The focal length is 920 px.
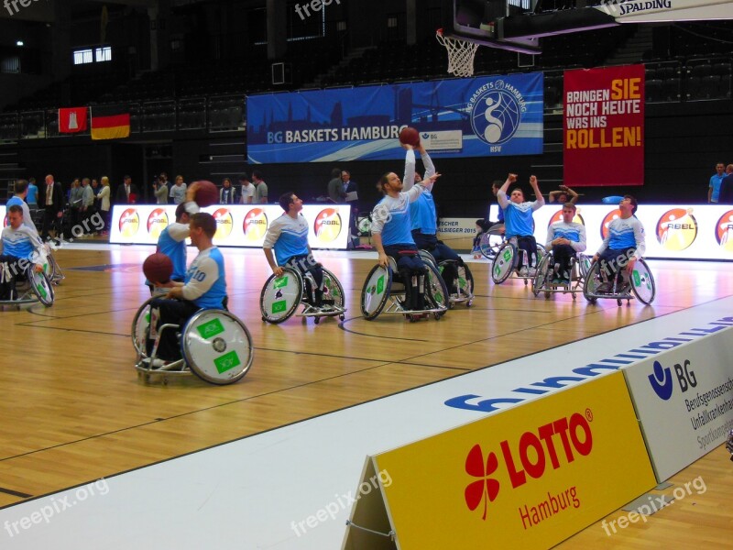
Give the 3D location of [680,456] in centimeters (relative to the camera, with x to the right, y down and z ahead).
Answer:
(172, 100, 506)

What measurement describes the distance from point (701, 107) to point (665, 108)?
28.8 inches

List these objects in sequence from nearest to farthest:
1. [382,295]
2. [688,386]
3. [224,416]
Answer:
[688,386] < [224,416] < [382,295]

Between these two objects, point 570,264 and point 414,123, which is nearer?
point 570,264

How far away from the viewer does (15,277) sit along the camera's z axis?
11.9 meters

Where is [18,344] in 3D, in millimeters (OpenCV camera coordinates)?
(-3520, 700, 9359)

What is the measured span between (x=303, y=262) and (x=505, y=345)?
2.67 metres

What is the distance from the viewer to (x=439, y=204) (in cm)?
2416

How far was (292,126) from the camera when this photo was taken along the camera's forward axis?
25500 mm

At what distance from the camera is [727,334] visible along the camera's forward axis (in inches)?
229

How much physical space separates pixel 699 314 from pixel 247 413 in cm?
626

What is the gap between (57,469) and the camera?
199 inches

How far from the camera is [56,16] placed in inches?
1410

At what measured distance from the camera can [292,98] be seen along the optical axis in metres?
25.4

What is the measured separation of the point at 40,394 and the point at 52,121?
26312 millimetres

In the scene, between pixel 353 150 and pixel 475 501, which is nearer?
pixel 475 501

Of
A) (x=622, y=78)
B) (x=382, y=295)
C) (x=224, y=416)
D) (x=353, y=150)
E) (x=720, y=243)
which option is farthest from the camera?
(x=353, y=150)

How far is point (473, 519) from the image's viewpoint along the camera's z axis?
3.49 metres

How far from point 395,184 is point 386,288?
1.16m

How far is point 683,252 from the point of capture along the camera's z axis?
1723cm

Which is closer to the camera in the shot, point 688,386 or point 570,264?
point 688,386

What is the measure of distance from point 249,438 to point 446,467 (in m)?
2.46

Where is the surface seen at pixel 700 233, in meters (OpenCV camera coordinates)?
(6.18, -0.77, 17.11)
